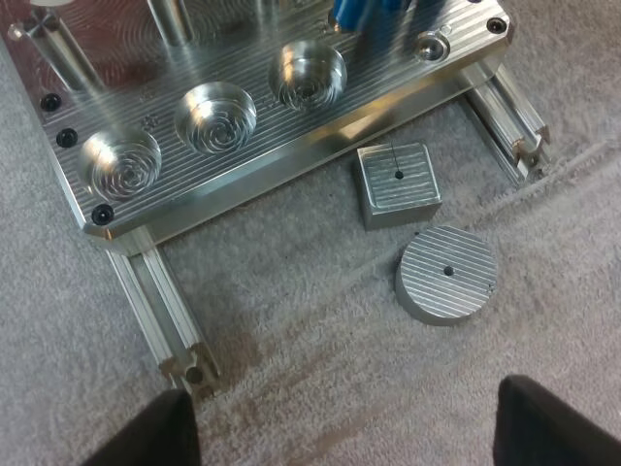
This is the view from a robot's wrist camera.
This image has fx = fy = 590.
Input: Estimate the true distance between the round grey disc at pixel 447,269 and the grey square block at pixel 398,186. Report lengths in inches. A rough figure will do. Don't use digits.
Output: Two inches
Input: width of the round grey disc? Report lengths in inches. A rough figure will do. Don't use digits.
Output: Two inches
Input: Give the depth of the round grey disc relative to the camera. Report lengths in inches. A rough figure will do. Don't use digits.
Output: Twelve inches
